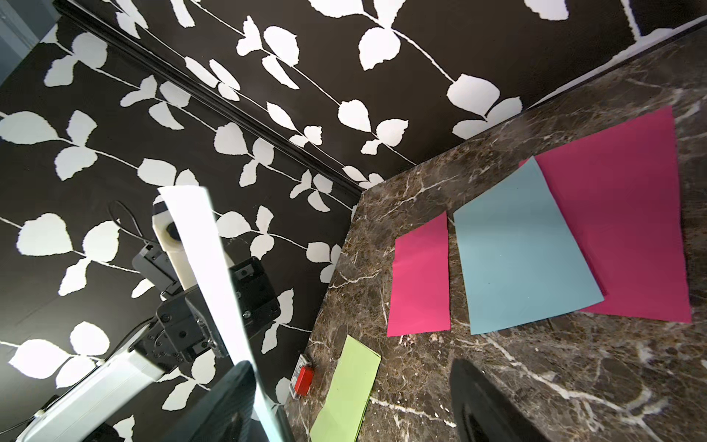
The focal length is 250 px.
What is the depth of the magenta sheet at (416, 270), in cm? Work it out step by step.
Physical span: about 20.0 cm
Opposite edges: (416, 228), (418, 332)
Apparent span = sqrt((418 - 416)^2 + (332 - 228)^2) = 104 px
Distance = focal length * physical span / apparent span = 250 * 20.0 / 104 = 48.1 cm
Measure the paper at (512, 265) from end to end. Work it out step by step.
Physical span: about 20.2 cm
Opposite edges: (478, 196), (539, 319)
Apparent span = sqrt((539 - 478)^2 + (319 - 196)^2) = 137 px
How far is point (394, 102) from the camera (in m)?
0.541
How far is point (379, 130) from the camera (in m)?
0.633
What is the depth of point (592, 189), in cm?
28.5
